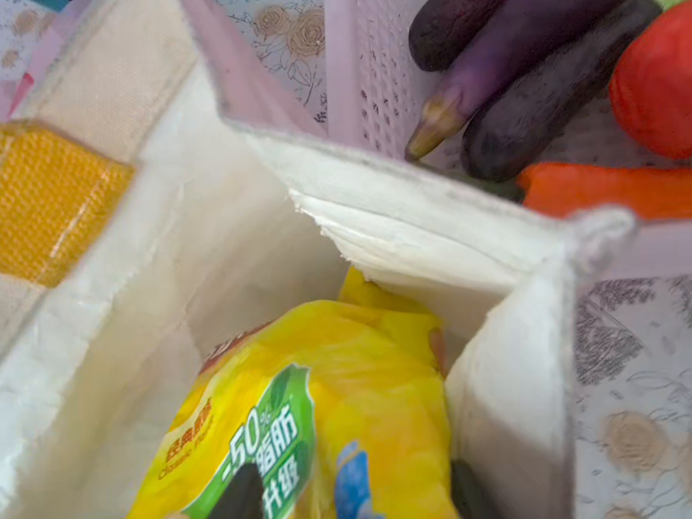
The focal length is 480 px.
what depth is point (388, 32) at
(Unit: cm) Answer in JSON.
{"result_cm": 28}
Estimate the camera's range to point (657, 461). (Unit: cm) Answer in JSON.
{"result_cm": 25}
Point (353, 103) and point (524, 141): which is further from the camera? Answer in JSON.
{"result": "point (524, 141)"}
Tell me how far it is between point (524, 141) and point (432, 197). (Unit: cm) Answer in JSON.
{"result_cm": 21}
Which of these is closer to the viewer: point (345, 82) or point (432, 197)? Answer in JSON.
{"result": "point (432, 197)"}
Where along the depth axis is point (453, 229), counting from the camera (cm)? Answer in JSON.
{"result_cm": 8}
